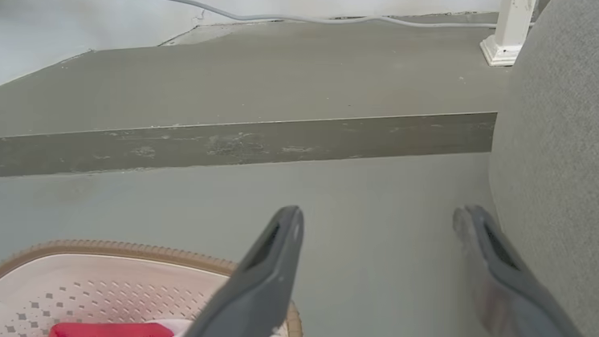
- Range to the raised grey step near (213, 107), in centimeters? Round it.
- Its depth is about 61 centimeters.
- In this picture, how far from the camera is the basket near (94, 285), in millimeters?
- 386 millimeters from the camera.
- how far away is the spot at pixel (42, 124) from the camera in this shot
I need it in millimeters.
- Around 643 millimeters.
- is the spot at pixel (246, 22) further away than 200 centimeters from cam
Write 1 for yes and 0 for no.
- 0
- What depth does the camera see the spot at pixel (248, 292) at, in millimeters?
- Maybe 79 millimeters.
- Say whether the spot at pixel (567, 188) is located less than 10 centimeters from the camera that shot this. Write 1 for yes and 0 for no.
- 0
